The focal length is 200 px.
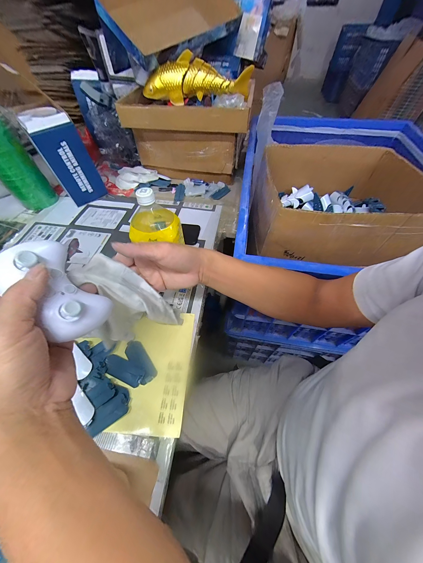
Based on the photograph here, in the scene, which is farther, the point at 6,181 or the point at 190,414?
the point at 6,181

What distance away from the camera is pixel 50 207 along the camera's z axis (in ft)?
2.121

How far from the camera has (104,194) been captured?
0.665m

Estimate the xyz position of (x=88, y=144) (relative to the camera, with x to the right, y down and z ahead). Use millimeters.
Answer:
(-494, -554, 793)

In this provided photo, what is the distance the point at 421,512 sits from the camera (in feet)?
0.435

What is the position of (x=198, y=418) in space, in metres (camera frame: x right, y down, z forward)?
(-0.030, 0.324, 0.464)

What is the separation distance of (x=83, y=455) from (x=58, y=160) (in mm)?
682

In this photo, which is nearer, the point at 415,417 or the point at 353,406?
the point at 415,417

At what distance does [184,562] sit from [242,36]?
1.196m

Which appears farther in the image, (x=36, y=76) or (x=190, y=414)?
(x=36, y=76)

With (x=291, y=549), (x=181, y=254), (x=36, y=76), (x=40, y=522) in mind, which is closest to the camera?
(x=40, y=522)

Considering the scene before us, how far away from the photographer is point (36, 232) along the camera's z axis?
574mm

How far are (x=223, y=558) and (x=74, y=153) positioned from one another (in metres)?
0.968

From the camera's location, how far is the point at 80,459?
0.161 meters

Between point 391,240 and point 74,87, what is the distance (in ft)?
3.600

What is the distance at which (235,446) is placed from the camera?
0.412m

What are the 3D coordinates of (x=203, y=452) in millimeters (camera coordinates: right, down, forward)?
(-18, 395, 454)

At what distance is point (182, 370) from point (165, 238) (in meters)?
0.248

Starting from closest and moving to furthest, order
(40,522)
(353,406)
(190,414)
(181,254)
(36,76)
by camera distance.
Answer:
1. (40,522)
2. (353,406)
3. (181,254)
4. (190,414)
5. (36,76)

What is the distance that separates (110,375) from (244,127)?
675 millimetres

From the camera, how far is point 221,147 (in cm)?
61.6

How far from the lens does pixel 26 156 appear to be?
1.845 ft

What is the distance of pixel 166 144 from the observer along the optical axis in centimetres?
64.7
